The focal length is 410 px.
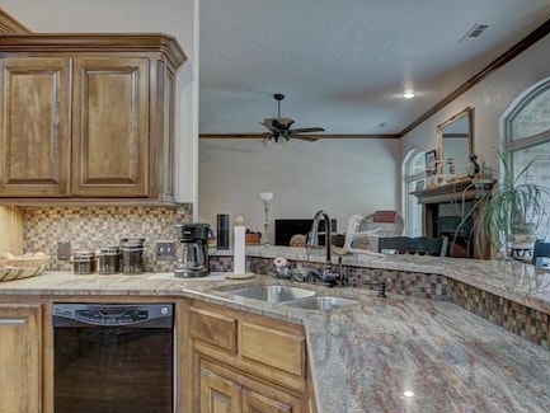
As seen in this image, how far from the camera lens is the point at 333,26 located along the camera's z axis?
139 inches

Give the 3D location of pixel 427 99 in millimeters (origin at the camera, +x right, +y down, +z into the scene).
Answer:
(2130, -1482, 5657)

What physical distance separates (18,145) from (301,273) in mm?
1791

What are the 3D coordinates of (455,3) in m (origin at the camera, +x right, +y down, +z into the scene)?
(1.37, -1.54, 3.09)

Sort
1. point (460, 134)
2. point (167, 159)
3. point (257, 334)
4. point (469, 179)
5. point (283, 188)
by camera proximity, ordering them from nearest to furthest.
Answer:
point (257, 334), point (167, 159), point (469, 179), point (460, 134), point (283, 188)

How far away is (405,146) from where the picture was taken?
7719 mm

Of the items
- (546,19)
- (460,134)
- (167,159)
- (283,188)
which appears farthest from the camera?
(283,188)

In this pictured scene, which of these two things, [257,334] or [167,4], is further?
[167,4]

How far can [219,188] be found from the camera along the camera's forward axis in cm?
838

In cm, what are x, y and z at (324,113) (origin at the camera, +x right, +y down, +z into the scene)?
(80, -147, 657)

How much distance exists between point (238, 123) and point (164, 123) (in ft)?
16.0

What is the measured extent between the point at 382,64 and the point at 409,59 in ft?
0.93

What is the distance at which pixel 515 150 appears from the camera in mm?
4135

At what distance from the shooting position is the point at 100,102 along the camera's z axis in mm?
2495

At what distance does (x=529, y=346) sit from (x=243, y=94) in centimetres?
500

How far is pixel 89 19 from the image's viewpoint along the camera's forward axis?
2.88 m

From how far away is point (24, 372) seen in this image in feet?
7.14

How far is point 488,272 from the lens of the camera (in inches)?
66.3

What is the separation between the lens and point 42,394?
7.12 feet

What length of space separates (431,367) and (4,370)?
7.13ft

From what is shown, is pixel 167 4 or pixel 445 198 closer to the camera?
pixel 167 4

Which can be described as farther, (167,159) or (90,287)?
(167,159)

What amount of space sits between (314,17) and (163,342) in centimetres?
271
